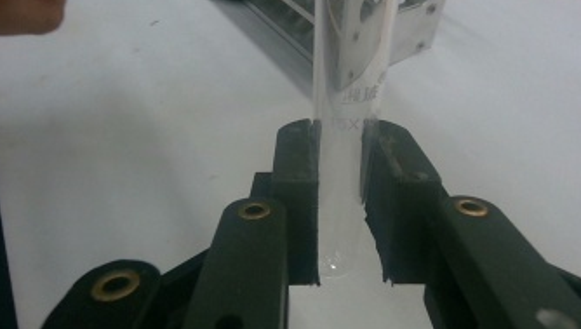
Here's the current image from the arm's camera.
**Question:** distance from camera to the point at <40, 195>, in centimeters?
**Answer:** Approximately 21.5 centimeters.

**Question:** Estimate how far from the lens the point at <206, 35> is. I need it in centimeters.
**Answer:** The depth is 31.2 centimeters.

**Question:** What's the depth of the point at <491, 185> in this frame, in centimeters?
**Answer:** Estimated at 21.2 centimeters.

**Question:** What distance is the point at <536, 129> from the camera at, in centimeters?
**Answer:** Maybe 23.9 centimeters.

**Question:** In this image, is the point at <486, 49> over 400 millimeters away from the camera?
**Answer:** no

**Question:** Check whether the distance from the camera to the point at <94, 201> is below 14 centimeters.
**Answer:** no

